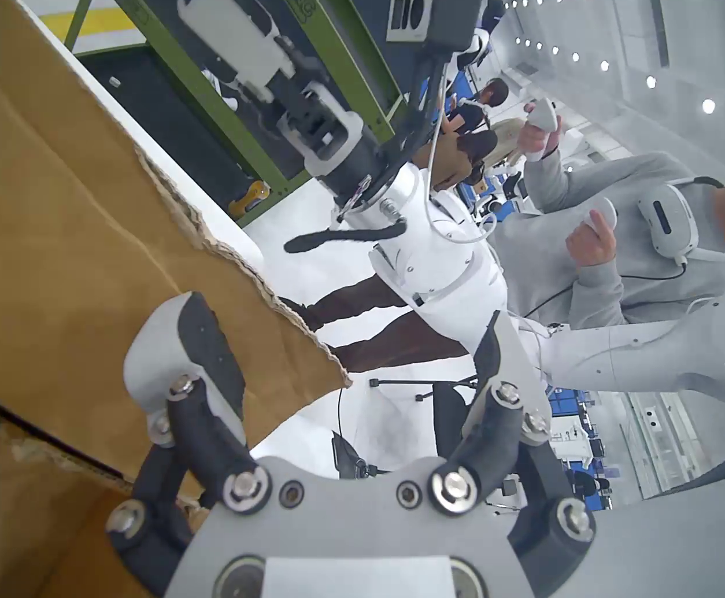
Operator: How far away from the viewer does point (431, 277) sit (millimeters)? Answer in JSON.
Robot: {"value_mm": 287}
Operator: Is point (631, 130) or is point (632, 196) the farther one from the camera? Answer in JSON.
Robot: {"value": "point (631, 130)"}
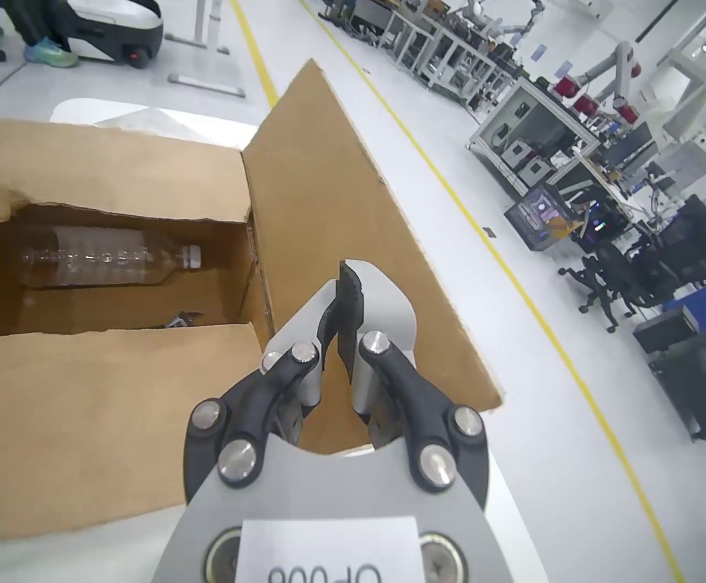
Operator: How far away from the viewer does point (332, 44) sit (millimeters)? Answer in JSON.
Robot: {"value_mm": 3045}
Operator: Is point (180, 28) or is point (434, 279) the farther one from the camera? Answer in JSON.
Robot: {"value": "point (180, 28)"}
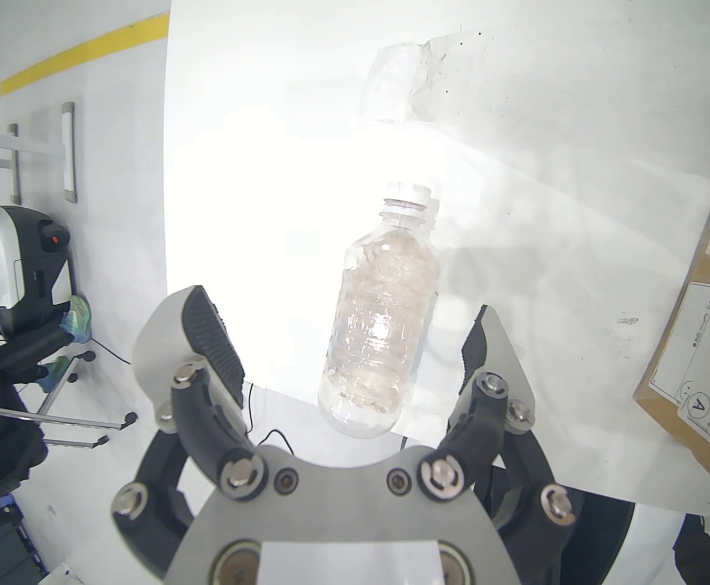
Operator: How far away from the viewer does point (255, 40) sit (millimeters)? Answer in JSON.
Robot: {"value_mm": 212}
Operator: Is point (206, 249) or is point (80, 387) the farther one from the camera? Answer in JSON.
Robot: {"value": "point (80, 387)"}
